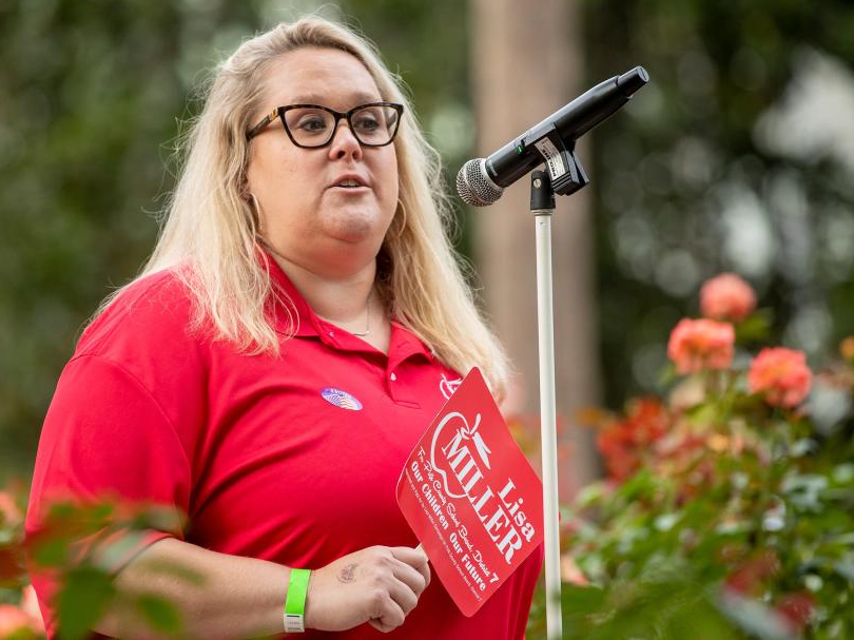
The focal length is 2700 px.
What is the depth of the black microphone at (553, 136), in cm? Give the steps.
Edges: (457, 192), (649, 78)
Actual size parallel to the image plane ≈ 34.7 cm
Size in the image = sqrt((649 - 457)^2 + (192 - 78)^2) = 223 px
Depth = focal length * actual size / size in the image = 2700 * 34.7 / 223 = 420.1 cm
